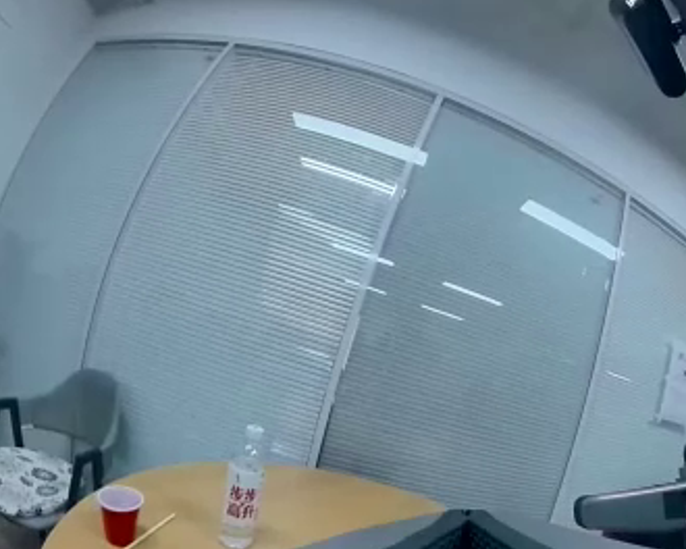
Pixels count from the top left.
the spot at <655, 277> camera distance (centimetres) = 113
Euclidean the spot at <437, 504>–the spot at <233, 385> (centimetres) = 86
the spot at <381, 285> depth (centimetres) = 122
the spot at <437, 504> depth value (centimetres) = 80
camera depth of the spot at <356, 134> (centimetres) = 140
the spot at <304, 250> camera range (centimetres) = 129
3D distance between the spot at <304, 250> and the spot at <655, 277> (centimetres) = 175
